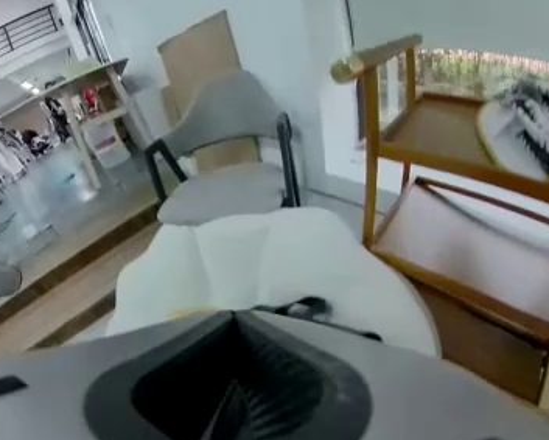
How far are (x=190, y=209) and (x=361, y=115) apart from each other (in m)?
0.725

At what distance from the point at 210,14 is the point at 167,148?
0.576 metres

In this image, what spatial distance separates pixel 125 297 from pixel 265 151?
812mm

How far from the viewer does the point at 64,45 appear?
3123mm

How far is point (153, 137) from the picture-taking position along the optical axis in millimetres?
1430

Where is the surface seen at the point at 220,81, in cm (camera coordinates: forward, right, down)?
(81.1, -20.1, -54.6)

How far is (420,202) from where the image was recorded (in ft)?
1.787

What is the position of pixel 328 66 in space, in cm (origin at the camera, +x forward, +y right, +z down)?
(64.1, 18.3, -46.9)

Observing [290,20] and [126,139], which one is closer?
[290,20]

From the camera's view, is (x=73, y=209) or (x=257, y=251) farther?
(x=73, y=209)

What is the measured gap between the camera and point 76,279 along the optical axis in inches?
40.09

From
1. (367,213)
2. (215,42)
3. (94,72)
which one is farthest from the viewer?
(94,72)

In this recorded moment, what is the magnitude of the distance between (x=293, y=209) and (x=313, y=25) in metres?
0.518

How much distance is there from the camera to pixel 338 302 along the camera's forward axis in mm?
437

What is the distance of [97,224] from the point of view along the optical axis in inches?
46.98

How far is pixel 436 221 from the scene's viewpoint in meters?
0.504

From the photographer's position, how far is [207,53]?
0.828 m

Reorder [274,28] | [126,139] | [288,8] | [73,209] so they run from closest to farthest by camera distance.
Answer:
[288,8] < [274,28] < [73,209] < [126,139]

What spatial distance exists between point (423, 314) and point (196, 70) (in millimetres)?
1201

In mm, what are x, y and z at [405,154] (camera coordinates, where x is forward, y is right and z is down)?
(302, 181, -86)

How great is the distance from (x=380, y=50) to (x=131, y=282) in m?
0.882

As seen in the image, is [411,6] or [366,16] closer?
[411,6]

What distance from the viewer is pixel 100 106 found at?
1.656 meters
